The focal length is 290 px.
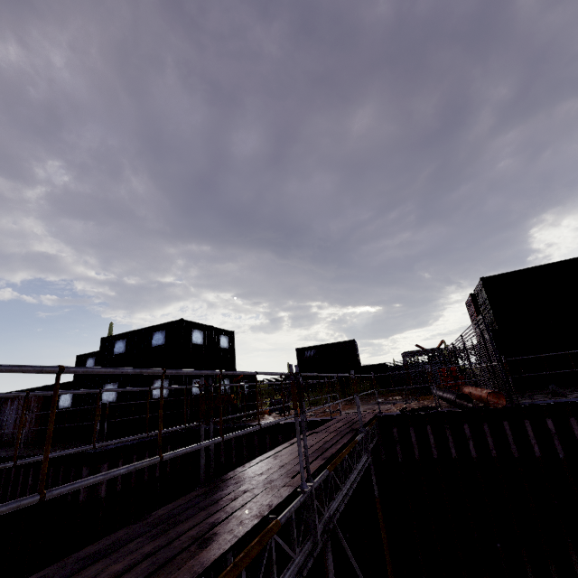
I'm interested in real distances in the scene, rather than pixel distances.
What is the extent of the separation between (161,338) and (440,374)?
15613 mm

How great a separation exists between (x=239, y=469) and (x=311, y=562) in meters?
1.69

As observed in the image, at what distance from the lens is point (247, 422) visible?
12.6m

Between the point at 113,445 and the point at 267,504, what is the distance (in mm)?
9292

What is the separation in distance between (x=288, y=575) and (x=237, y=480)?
4.72ft

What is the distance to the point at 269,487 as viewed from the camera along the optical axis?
3492mm

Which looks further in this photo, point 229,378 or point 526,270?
point 229,378

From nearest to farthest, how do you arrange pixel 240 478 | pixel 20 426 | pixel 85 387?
1. pixel 20 426
2. pixel 240 478
3. pixel 85 387

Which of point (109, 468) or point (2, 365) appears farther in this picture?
point (109, 468)

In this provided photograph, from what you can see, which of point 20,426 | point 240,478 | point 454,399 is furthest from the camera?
point 454,399

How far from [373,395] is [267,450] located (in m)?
15.4

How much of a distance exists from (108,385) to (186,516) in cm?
1184

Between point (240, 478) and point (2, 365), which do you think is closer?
point (2, 365)

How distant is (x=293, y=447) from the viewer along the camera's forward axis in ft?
19.1

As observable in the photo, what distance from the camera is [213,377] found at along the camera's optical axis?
16297 mm

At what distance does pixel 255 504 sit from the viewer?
3.00 m

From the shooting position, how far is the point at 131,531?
8.79ft

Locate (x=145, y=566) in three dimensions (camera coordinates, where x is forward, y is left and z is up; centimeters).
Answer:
(204, 101, -196)

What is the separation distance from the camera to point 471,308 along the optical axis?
17312 millimetres

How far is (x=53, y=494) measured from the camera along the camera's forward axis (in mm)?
1207

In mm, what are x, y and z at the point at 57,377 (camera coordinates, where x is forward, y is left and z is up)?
(1321, 1059, -407)

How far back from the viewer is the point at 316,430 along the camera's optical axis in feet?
24.7

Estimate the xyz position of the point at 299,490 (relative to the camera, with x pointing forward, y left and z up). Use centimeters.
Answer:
(335, -12, -234)
